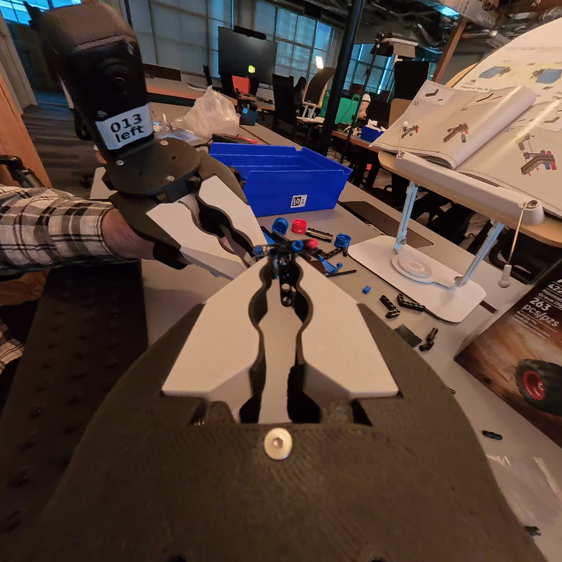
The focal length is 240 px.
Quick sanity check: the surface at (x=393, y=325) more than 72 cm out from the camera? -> No
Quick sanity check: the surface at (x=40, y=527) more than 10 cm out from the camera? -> No
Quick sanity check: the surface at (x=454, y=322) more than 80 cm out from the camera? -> No
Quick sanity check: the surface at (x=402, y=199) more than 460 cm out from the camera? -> No
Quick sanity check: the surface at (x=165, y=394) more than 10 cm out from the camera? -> No
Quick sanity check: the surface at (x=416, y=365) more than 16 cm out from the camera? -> No
